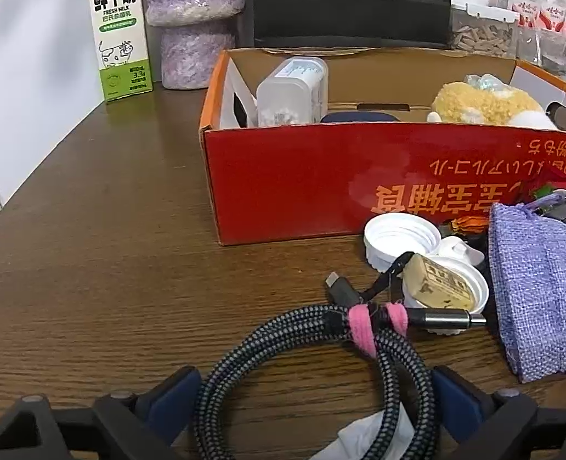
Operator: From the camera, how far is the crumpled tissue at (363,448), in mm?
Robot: 122 millimeters
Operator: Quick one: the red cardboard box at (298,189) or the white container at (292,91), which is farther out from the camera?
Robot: the white container
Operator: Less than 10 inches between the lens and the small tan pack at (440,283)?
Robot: yes
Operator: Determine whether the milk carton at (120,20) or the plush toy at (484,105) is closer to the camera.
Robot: the plush toy
